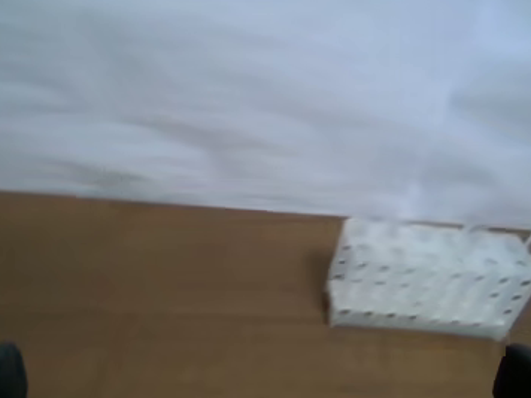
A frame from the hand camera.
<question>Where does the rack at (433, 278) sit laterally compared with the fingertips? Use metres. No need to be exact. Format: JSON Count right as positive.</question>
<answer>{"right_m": 0.14}</answer>
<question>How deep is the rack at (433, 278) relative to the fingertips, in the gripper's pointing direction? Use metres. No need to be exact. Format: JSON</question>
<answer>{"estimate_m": 0.29}</answer>
